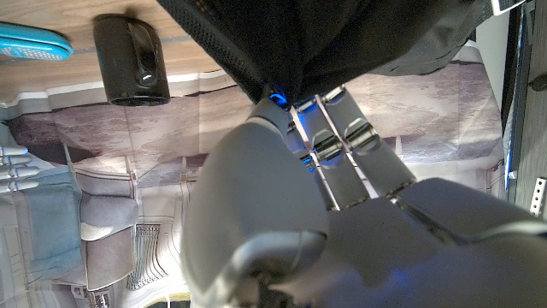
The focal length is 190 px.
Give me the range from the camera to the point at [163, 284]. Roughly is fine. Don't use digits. Twenty-five inches
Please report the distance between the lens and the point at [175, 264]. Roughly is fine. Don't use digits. Twenty-four inches
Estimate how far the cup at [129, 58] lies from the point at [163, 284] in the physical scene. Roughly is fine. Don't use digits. Twenty-six inches
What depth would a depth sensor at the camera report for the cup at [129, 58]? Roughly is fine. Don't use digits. Eleven inches
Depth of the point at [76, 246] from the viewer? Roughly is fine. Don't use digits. Twenty-five inches
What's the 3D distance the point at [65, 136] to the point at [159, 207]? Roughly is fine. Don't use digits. Thirteen inches
